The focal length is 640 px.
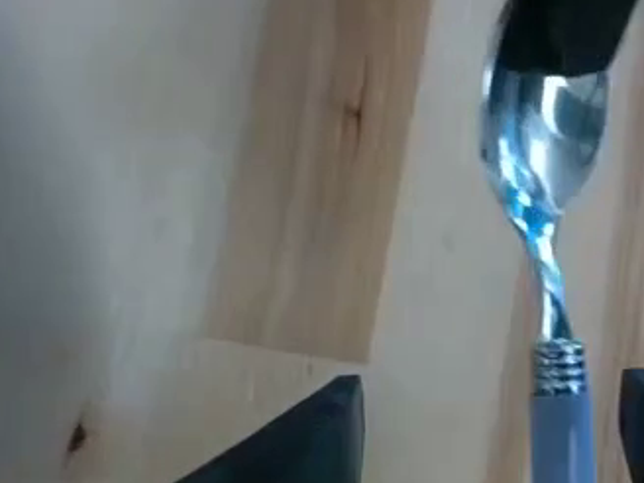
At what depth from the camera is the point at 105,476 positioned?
0.135 metres

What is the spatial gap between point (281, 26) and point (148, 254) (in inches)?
2.44

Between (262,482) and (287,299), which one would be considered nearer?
(262,482)

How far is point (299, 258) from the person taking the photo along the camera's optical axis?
0.148 m

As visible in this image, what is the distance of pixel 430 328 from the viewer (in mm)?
149

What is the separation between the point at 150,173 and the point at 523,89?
82 millimetres

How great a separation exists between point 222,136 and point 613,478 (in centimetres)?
12.6

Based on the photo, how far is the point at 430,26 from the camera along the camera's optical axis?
0.537 feet

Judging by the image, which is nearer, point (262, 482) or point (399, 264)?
point (262, 482)

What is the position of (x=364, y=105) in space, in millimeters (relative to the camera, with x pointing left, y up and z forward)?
(-11, 33, 157)

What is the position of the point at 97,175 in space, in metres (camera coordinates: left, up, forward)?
(0.047, 0.014, 0.147)

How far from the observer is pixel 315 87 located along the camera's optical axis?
0.157m

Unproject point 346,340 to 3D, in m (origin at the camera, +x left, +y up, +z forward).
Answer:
(-0.006, -0.023, 0.146)

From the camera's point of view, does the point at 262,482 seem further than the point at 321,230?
No

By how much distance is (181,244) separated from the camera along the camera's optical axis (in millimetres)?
146

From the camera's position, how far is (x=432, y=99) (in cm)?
16.0

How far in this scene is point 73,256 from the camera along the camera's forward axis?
0.469ft

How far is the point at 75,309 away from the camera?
14.1 cm

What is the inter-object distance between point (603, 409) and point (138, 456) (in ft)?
0.361
